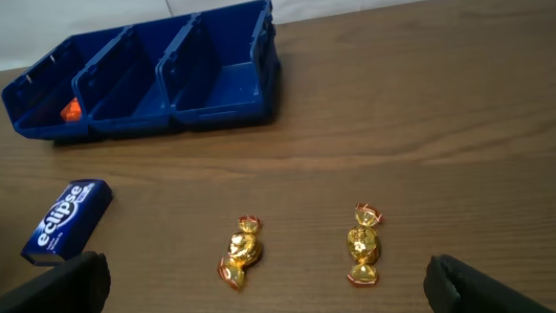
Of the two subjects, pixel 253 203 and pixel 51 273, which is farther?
pixel 253 203

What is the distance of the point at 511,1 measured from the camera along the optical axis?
1.514 ft

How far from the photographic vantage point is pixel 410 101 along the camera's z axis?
0.35 m

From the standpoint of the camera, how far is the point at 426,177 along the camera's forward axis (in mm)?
273

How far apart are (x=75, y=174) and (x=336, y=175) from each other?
282mm

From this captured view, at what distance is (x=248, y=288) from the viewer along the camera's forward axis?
0.765 ft

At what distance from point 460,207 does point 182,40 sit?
31.2cm

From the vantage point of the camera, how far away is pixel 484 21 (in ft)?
1.44

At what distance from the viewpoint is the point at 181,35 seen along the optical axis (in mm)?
382

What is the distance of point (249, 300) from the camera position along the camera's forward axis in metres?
0.23

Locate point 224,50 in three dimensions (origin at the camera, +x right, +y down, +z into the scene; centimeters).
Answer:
(-7.3, -14.4, 46.4)

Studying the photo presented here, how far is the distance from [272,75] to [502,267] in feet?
0.91

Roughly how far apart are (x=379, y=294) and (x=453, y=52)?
309 millimetres

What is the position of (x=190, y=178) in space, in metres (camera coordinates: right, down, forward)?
(-0.084, 0.021, 0.327)

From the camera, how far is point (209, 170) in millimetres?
331

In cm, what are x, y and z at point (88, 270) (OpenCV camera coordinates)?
(-4.8, 2.9, 8.5)

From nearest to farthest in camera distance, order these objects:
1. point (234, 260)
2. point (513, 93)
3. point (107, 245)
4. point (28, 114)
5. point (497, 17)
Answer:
point (234, 260), point (107, 245), point (513, 93), point (28, 114), point (497, 17)

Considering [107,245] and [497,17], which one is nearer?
[107,245]

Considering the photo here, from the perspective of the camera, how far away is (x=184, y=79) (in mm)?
376

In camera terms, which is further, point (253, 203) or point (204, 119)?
point (204, 119)

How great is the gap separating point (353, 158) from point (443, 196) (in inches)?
3.09

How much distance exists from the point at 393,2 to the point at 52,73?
0.49 meters

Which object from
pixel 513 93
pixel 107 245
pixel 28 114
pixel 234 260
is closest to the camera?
pixel 234 260
